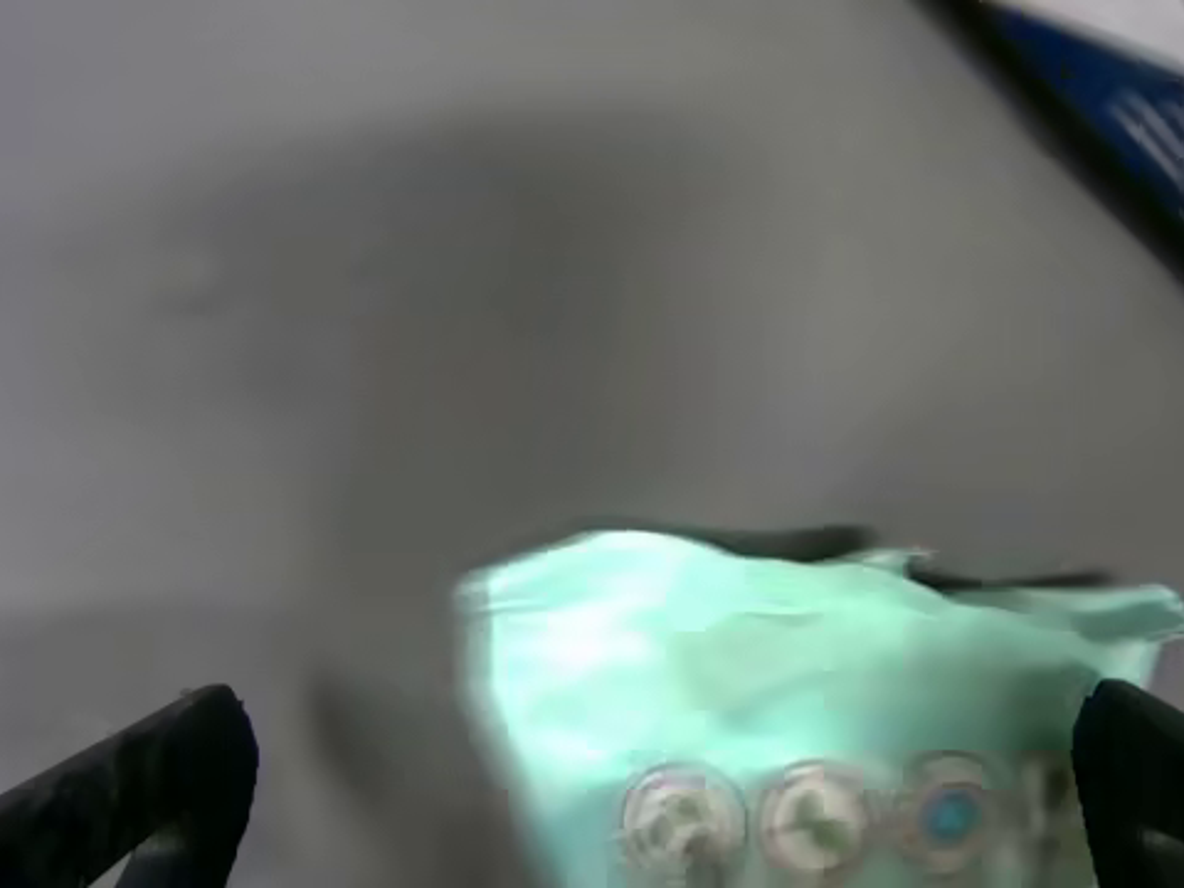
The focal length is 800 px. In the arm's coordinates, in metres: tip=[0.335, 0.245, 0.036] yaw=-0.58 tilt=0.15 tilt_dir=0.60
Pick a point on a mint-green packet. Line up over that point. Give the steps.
Mint-green packet: at (795, 664)
Going straight down, the gripper lands at: (661, 712)
Error right in the image: about 0.016 m
Error up in the image: about 0.006 m
Image right, in the arm's axes = (cos(yaw), sin(yaw)) = (cos(-0.58), sin(-0.58)) = (0.836, -0.548)
Image up, in the arm's axes = (-sin(yaw), cos(yaw)) = (0.548, 0.836)
Move = error right * image right + error up * image up = 0.016 * (0.836, -0.548) + 0.006 * (0.548, 0.836) = (0.017, -0.004) m
Goal = tip + move = (0.335, 0.245) + (0.017, -0.004) = (0.352, 0.241) m
Distance to move = sqrt(0.017^2 + (-0.004)^2) = 0.017 m
Lined up before the move (within 0.02 m)? 0.017 < 0.02, so yes
